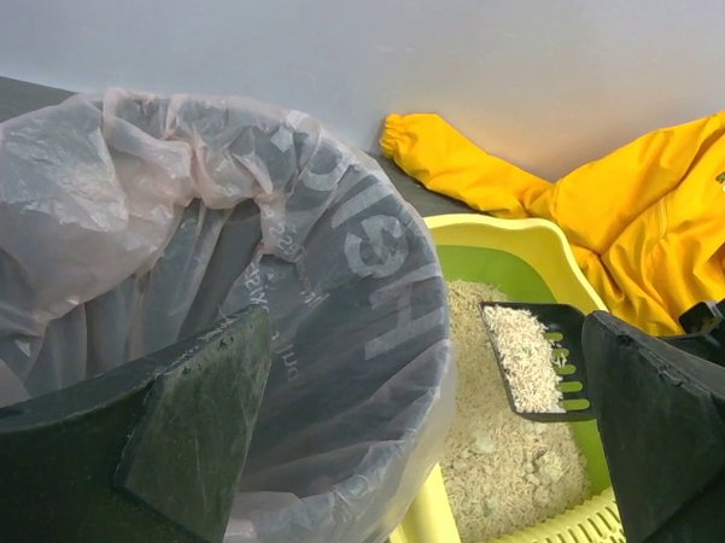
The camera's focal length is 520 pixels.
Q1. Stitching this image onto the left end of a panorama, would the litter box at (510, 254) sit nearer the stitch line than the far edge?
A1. yes

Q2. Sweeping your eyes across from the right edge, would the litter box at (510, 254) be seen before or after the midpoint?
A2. before

